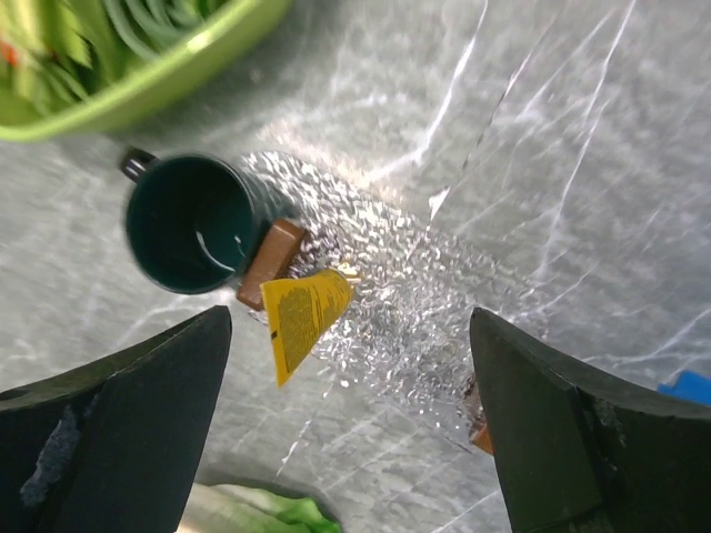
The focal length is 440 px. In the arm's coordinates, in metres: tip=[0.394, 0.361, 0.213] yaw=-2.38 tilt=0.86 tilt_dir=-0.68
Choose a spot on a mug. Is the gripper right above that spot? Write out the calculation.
Mug: at (194, 222)
Going straight down, the gripper lands at: (395, 282)
Gap right in the image ≈ -0.156 m
Gap up in the image ≈ 0.047 m
Image right, in the arm's axes = (cos(yaw), sin(yaw)) = (cos(-2.38), sin(-2.38)) = (-0.724, -0.690)
Image up, in the arm's axes = (-sin(yaw), cos(yaw)) = (0.690, -0.724)
Move = gap right · image right + gap up · image up = -0.156 · (-0.724, -0.690) + 0.047 · (0.690, -0.724) = (0.145, 0.074) m
Goal = tip + move = (0.394, 0.361) + (0.145, 0.074) = (0.539, 0.435) m
Distance to move = √(0.145² + 0.074²) = 0.163 m
Lined up (within 0.02 m)? 0.163 ≥ 0.02, so no
